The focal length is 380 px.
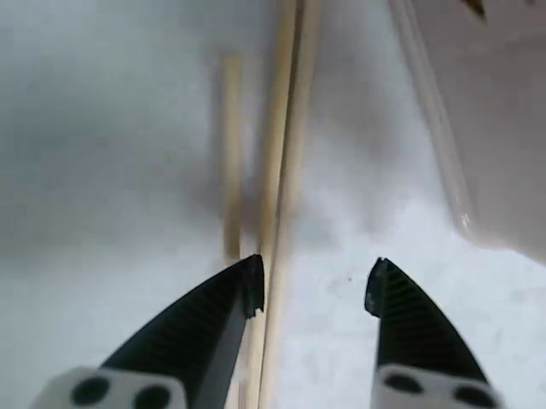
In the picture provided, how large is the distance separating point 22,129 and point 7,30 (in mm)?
36

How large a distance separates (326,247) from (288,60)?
0.261 feet

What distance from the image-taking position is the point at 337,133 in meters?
0.16

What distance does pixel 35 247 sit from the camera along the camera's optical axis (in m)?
0.16

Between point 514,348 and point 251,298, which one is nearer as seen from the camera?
point 251,298

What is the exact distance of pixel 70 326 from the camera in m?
0.16

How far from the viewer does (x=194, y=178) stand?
157 mm

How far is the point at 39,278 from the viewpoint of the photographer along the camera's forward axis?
15.9 centimetres

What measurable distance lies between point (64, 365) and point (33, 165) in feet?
0.29

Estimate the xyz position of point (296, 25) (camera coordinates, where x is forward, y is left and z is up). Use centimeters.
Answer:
(14.4, -0.6, 6.7)

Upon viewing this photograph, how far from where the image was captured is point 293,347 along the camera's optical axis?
18.1 centimetres

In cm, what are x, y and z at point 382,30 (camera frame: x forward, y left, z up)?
(14.8, -3.9, 6.7)

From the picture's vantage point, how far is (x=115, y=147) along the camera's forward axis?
15.1 cm

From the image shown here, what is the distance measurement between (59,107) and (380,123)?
0.408ft

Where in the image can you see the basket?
[490, 102]

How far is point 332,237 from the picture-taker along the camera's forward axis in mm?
169
